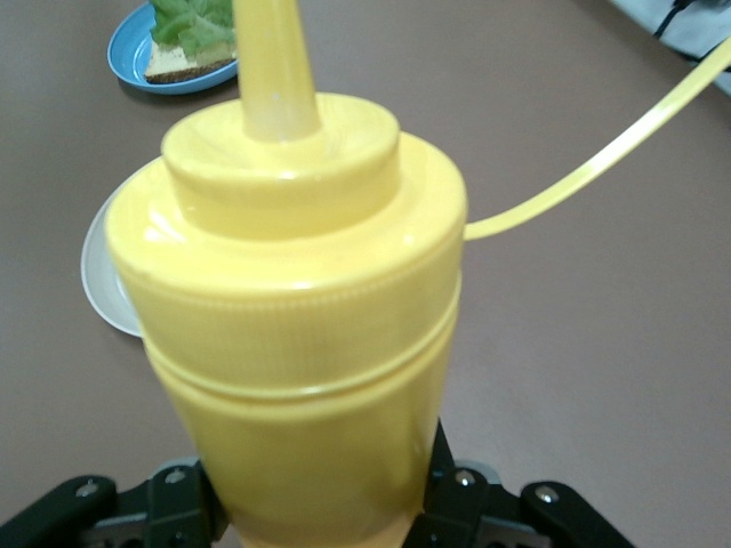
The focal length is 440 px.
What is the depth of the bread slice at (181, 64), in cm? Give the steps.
True size ≈ 8.2 cm
Opposite edges: (148, 62), (219, 67)
Apparent size = sqrt((219 - 148)^2 + (67 - 62)^2) = 71 px
Depth = focal length * true size / apparent size = 440 * 8.2 / 71 = 50.8 cm
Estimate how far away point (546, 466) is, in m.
0.266
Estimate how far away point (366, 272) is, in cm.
6.8
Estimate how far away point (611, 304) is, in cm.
30.8
